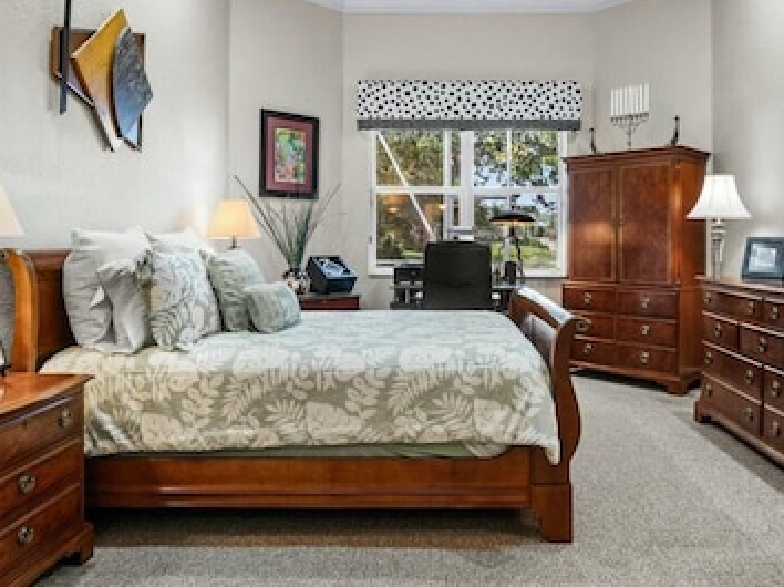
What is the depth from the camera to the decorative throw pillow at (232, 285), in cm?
291.8
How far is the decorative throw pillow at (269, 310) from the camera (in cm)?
287.1
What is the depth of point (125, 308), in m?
2.48
